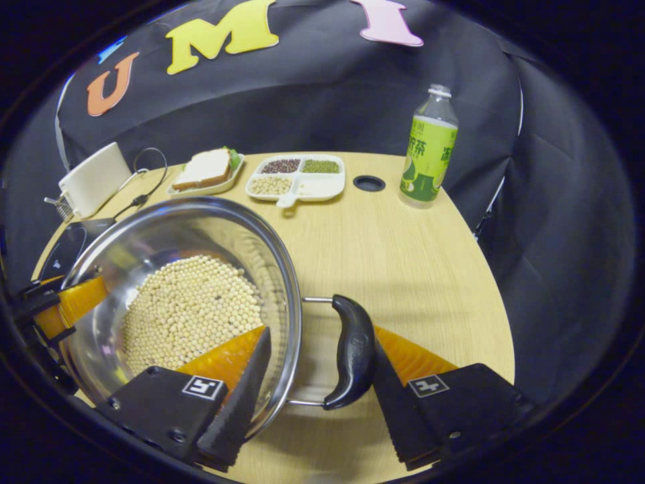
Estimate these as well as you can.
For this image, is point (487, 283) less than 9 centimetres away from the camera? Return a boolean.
false
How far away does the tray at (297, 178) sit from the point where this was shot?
It's 35.0 centimetres away.
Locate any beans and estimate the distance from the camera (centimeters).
(189, 308), 18.3 centimetres
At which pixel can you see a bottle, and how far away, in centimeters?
(428, 148), 23.6 centimetres
